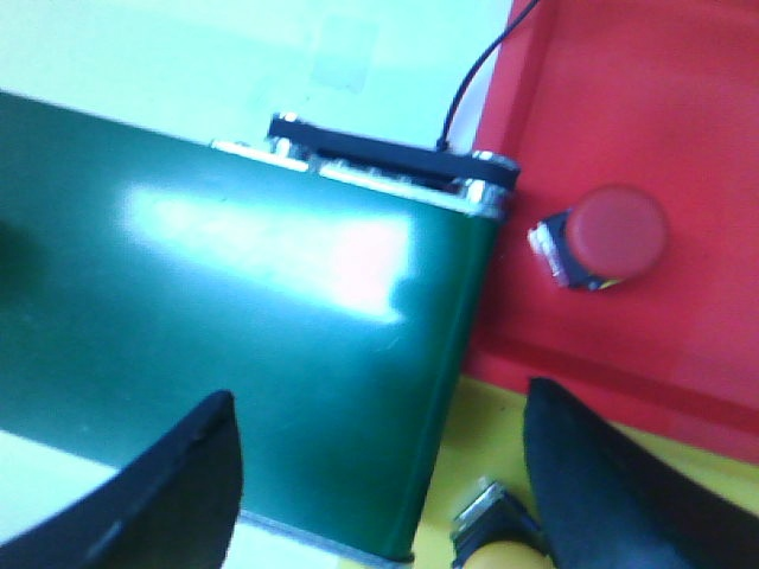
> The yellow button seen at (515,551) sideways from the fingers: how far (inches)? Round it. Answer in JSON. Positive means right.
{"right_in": 2}
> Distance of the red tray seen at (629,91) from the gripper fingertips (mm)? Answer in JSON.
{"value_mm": 260}
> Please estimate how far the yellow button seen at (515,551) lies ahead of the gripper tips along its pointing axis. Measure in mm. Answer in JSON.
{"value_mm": 78}
